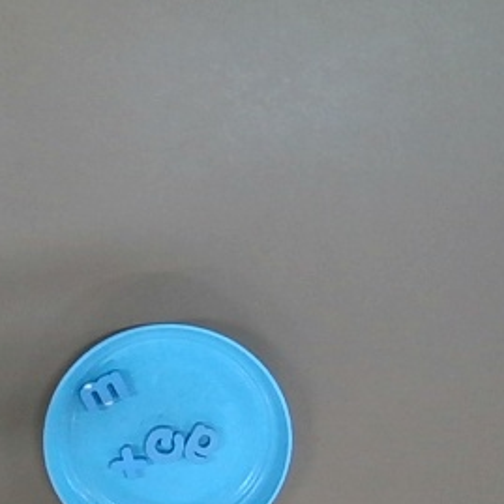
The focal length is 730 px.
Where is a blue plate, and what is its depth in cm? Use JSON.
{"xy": [169, 424], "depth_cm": 59.3}
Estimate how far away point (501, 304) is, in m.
0.58
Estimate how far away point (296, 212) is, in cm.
56.0
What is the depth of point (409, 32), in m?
0.53
